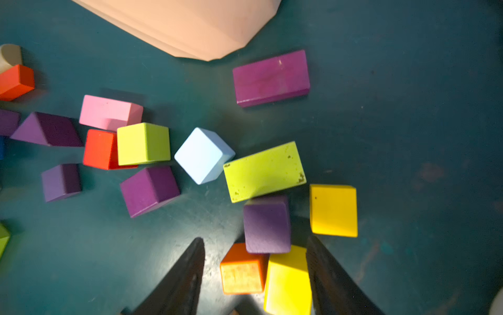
**Question:** is the robot's hand on the left or right of the purple oblong brick at 275,79 in this shot?
**Answer:** left

**Question:** In which vertical direction, as seen in the image, should the gripper move to get closer to the purple oblong brick at 275,79?
**Answer:** up

**Question:** Where the purple cube at 266,213 currently is, that's where the purple oblong brick at 275,79 should go; what's the move in the camera's left/right, up/down and forward/back directions? (in centimetres) No need to be exact. Use signs: + is right and down and forward.
**Answer:** (-1, 9, -2)

